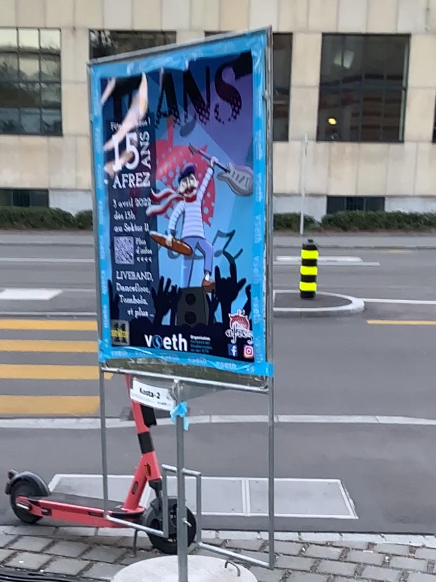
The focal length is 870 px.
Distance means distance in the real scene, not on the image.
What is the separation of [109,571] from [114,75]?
2138 mm

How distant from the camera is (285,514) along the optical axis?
462 cm

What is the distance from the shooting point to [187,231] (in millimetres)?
3413

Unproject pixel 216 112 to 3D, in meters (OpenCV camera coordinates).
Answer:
(-0.01, -0.66, 3.28)

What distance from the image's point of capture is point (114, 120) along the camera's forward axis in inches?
142

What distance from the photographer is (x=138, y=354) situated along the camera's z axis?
363cm

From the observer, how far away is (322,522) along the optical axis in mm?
4510

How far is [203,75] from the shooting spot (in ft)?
10.8

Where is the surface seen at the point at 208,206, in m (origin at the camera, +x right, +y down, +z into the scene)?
(-0.04, -0.32, 3.33)

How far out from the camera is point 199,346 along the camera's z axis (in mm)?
3423

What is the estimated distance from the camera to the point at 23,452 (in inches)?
180

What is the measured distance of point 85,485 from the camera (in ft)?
15.0

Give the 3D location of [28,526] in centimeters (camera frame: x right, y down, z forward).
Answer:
(-99, 123, 444)
